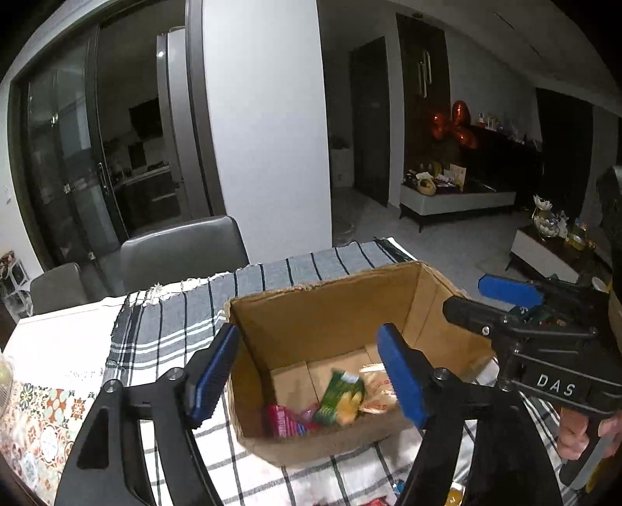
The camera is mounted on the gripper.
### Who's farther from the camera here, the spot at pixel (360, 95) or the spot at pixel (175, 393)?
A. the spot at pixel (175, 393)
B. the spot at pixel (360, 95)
B

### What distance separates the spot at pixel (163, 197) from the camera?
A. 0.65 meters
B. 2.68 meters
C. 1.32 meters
B

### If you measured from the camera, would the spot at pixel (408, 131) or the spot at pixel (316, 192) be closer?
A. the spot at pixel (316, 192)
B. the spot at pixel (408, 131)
A

